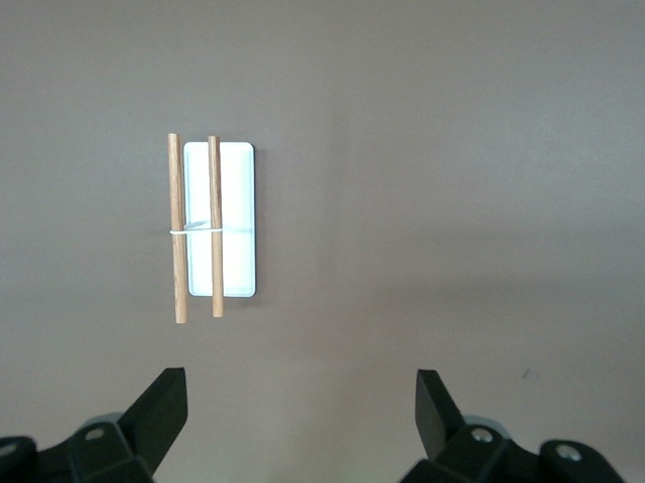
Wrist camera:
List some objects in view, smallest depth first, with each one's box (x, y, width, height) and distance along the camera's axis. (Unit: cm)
1. wooden stick: [167, 134, 20, 190]; 47.3 cm
2. wooden stick: [209, 136, 15, 181]; 49.1 cm
3. white rectangular tray: [183, 142, 73, 155]; 59.4 cm

